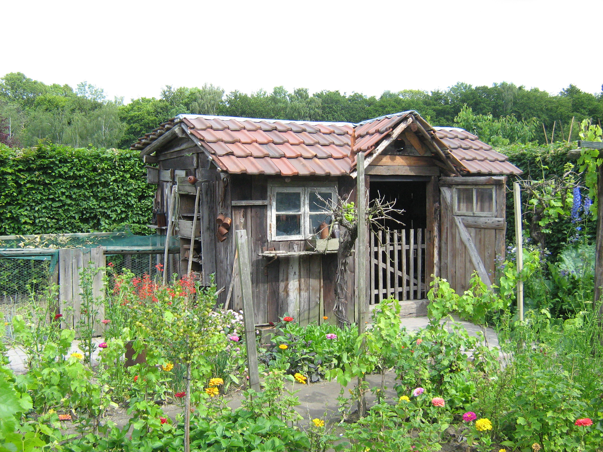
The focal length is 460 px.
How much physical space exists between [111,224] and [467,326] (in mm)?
8631

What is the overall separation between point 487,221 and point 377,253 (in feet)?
6.15

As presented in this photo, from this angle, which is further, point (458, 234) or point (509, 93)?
point (509, 93)

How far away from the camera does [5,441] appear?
1910 mm

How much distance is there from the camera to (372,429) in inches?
134

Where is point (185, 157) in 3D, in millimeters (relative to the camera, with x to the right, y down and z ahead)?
(-1915, -1139, 7594)

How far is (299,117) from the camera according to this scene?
52.0 metres

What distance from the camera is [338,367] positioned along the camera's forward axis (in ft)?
17.4

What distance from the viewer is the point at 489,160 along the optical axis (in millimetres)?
7910

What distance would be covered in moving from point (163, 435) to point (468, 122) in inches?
843

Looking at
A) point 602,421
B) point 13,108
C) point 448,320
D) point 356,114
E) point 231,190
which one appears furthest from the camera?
point 356,114

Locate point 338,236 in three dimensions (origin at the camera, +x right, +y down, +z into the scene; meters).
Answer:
(0.55, 0.15, 6.83)

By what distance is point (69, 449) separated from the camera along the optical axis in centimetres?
329

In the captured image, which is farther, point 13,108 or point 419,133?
point 13,108

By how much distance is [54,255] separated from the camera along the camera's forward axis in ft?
21.9

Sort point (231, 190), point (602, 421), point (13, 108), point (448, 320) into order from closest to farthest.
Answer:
1. point (602, 421)
2. point (448, 320)
3. point (231, 190)
4. point (13, 108)

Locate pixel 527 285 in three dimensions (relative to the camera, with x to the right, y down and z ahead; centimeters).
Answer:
(377, 100, 770)

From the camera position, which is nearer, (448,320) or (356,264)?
(448,320)

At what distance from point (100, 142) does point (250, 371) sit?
44.4m

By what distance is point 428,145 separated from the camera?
289 inches

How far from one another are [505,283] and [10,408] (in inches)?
201

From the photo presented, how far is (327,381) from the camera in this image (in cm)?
505

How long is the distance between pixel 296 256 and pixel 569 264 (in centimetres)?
476
